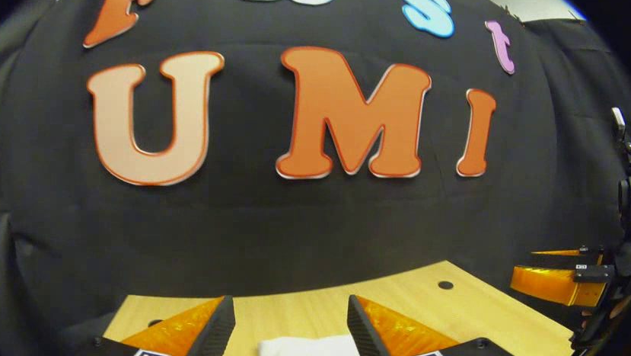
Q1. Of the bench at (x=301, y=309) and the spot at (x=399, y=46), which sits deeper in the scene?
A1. the bench at (x=301, y=309)

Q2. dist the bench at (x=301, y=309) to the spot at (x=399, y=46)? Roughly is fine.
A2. approximately 78 centimeters

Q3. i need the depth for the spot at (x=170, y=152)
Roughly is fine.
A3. approximately 40 centimeters

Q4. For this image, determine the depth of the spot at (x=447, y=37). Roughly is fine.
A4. approximately 48 centimeters

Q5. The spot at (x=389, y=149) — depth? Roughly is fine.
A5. approximately 53 centimeters

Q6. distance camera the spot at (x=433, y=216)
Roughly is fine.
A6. approximately 67 centimeters

